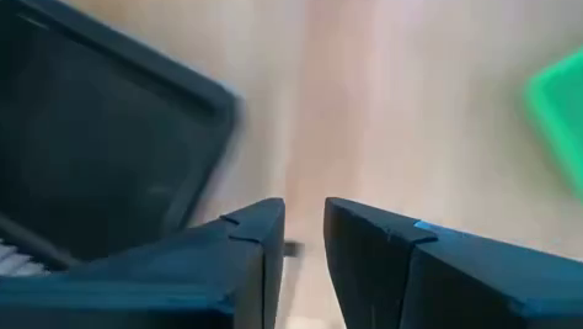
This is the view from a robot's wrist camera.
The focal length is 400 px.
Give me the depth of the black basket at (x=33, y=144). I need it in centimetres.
approximately 31.2 cm
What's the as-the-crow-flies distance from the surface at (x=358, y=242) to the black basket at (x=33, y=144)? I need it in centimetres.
approximately 32.3 cm
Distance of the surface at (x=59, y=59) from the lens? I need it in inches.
approximately 11.8 in
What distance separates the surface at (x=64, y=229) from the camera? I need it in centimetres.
approximately 32.0 cm
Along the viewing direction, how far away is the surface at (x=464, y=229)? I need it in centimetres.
approximately 30.0 cm
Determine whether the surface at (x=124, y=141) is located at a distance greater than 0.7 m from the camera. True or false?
false
